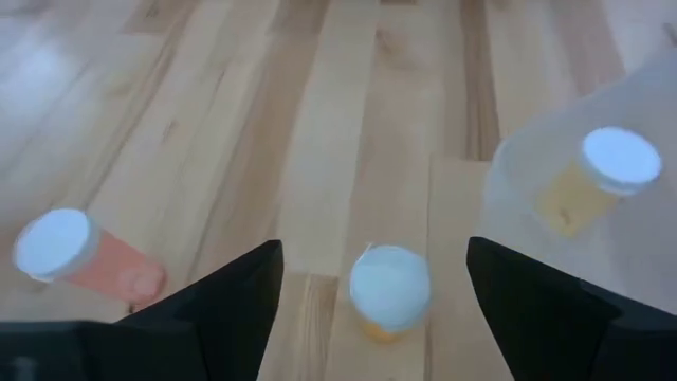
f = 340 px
Question: Which of the two gets the larger horizontal pixel coordinate, the pinkish bottle near (78,255) or the white cap near (390,288)?
Answer: The white cap.

Question: If the camera image were flipped horizontally, on which side of the white cap near (390,288) would the pinkish bottle near (78,255) appear, right or left?
Answer: Right.

